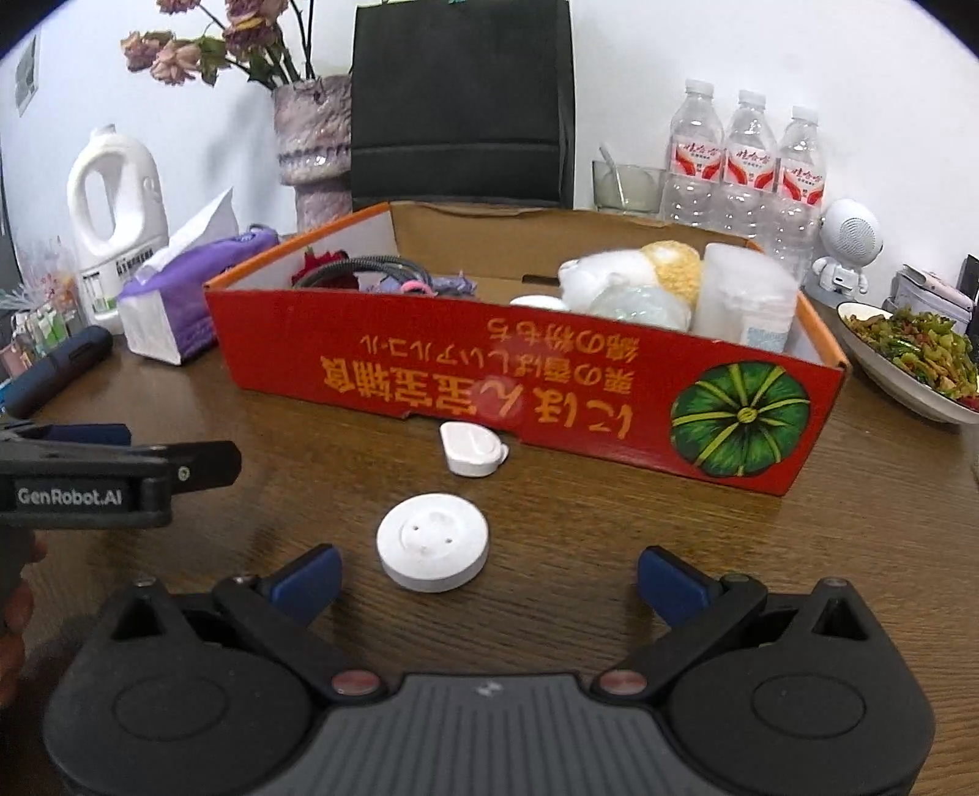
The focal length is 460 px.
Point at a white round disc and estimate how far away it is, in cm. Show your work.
Pixel: (432, 541)
Edges: (375, 543), (489, 543)
Size in the image = 489 - 375 = 114 px
True size ≈ 4.1 cm
Distance = focal length · true size / size in the image = 460 · 4.1 / 114 = 16.5 cm
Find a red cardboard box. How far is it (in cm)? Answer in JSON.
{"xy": [428, 380], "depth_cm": 20.5}
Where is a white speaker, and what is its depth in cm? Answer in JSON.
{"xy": [847, 244], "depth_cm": 35.9}
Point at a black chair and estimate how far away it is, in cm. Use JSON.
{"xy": [462, 103], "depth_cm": 38.8}
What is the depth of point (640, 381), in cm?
17.0
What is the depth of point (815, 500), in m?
0.180
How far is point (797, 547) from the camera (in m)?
0.160
